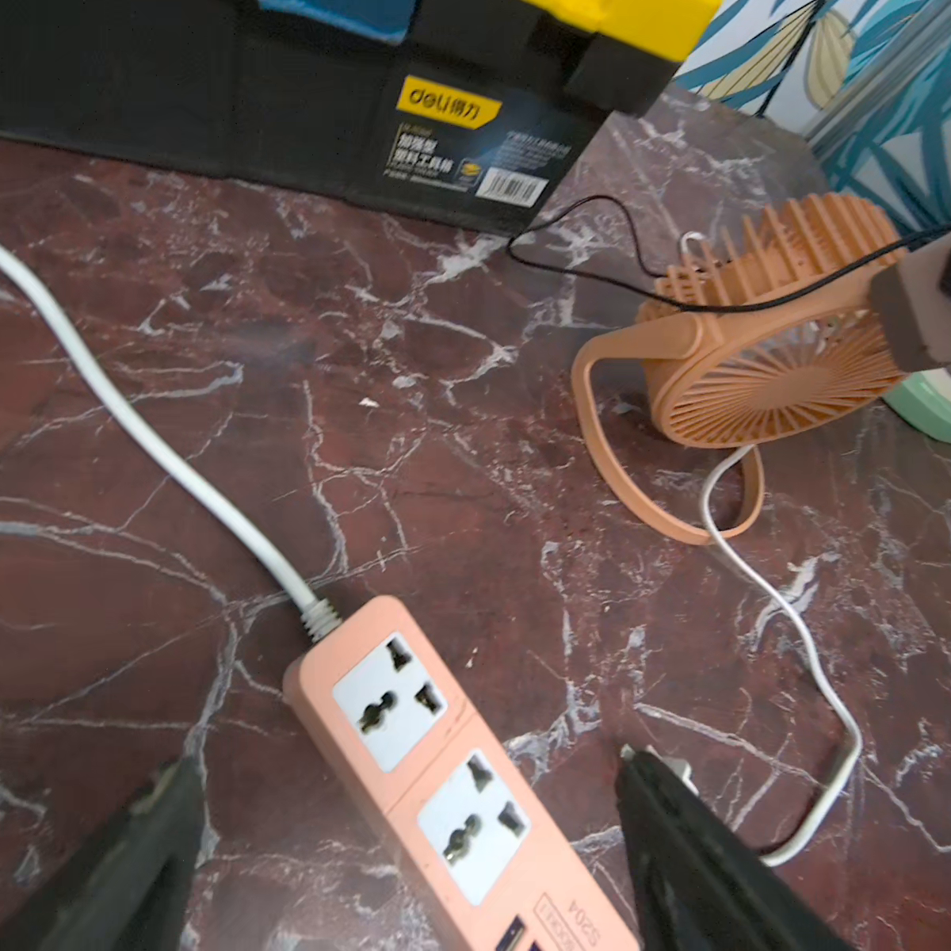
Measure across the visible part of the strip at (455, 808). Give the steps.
Physical size ≈ 5.3 cm
Endpoints: (391, 853), (515, 767)
Size in pixels = √((515 − 391)² + (853 − 767)²) = 151 px
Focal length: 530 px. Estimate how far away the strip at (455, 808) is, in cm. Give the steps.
Depth = focal length × physical size ÷ size in pixels = 530 × 5.3 ÷ 151 = 18.6 cm
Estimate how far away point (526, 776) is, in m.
0.23
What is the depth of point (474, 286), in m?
0.34
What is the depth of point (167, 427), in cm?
23.5
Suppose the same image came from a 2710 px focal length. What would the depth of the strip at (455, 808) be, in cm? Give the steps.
Depth = focal length × physical size ÷ size in pixels = 2710 × 5.3 ÷ 151 = 95.1 cm
